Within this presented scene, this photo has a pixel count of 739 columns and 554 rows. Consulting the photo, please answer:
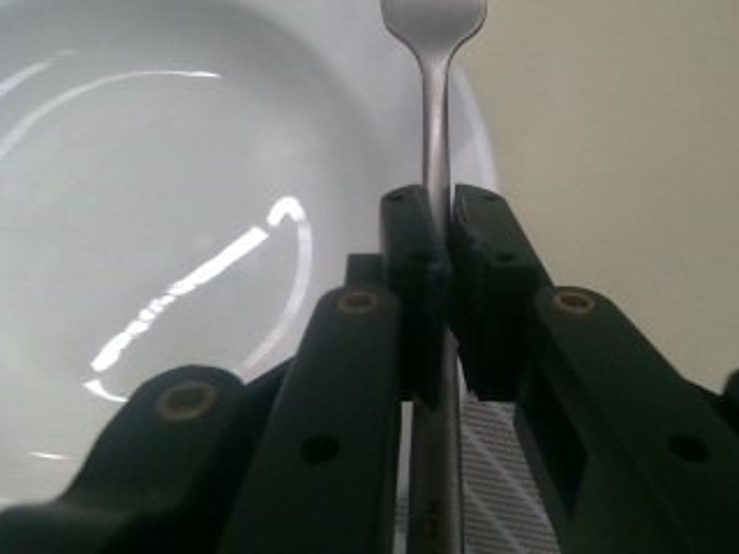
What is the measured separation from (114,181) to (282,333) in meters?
0.075

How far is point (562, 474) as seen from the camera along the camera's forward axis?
0.069 metres

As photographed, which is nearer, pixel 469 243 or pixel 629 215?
pixel 469 243

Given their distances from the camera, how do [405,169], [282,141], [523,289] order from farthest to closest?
[282,141] → [405,169] → [523,289]

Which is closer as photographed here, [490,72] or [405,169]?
[405,169]

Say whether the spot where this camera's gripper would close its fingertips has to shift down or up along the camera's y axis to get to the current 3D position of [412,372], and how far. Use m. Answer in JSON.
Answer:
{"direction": "down", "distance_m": 0.021}

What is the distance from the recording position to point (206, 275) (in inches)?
6.54

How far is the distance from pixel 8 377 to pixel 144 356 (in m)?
0.039

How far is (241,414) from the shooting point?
0.207 feet

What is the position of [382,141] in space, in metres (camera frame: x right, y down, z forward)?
(0.004, -0.041, 0.151)

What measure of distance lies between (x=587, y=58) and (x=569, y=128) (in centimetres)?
2.9

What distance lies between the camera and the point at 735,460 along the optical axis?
0.049m

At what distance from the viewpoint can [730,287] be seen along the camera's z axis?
0.172m

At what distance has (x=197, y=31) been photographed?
0.166 metres

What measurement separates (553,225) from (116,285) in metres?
0.146

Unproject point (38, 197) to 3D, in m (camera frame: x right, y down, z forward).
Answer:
(-0.106, -0.026, 0.167)

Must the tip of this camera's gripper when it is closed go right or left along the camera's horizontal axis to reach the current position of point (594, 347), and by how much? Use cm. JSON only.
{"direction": "right", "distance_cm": 1.9}

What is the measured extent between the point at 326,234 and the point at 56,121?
9.5cm

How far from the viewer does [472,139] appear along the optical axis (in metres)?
0.145

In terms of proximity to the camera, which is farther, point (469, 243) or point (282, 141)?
point (282, 141)

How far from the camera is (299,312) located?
16.5 cm

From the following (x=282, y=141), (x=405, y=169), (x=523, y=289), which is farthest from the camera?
(x=282, y=141)

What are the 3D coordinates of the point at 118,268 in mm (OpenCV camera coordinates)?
(-80, -3, 166)

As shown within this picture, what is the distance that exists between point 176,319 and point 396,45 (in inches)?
4.31

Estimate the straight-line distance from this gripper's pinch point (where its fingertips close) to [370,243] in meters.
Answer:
0.054

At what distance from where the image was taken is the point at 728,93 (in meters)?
0.181

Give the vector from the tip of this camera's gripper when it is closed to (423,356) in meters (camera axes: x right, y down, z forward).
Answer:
(-0.003, 0.018, -0.020)
